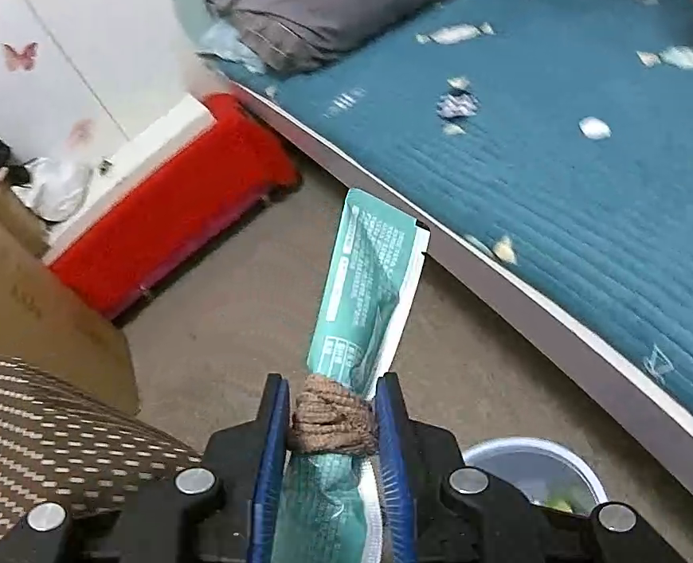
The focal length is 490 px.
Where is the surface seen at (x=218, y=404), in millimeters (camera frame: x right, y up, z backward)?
(-318, -308, -1175)

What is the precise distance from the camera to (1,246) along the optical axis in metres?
1.06

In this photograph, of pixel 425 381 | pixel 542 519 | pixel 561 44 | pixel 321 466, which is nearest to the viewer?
pixel 542 519

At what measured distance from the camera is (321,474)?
110mm

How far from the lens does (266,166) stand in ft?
4.86

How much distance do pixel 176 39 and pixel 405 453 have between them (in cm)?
170.3

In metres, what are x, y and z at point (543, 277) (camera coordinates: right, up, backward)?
(0.215, 0.003, -0.506)

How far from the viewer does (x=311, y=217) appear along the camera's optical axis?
1471 millimetres

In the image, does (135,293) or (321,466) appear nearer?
(321,466)

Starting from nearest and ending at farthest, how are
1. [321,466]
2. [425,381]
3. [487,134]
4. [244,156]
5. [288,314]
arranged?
[321,466], [487,134], [425,381], [288,314], [244,156]

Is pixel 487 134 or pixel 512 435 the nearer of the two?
pixel 487 134

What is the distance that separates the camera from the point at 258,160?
1.45 meters

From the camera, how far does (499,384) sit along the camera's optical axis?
2.953ft

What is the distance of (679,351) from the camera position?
37.2 cm

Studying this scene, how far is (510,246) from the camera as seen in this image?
54.8 centimetres

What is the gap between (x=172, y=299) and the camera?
1.52m

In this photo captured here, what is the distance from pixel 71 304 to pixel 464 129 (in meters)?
1.16

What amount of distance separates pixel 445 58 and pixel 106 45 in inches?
44.88

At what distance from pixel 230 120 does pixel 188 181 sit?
220 millimetres

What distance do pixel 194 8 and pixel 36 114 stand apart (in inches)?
25.42

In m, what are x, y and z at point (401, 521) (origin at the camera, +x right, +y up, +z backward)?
(0.010, -0.041, -0.076)

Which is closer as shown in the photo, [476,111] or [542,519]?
[542,519]

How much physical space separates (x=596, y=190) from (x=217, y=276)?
3.930 feet
